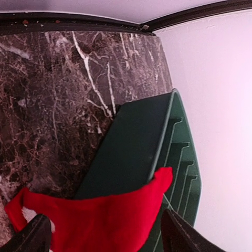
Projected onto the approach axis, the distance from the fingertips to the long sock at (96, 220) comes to 1.7 cm.
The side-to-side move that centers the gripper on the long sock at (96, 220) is 0.6 cm to the left.
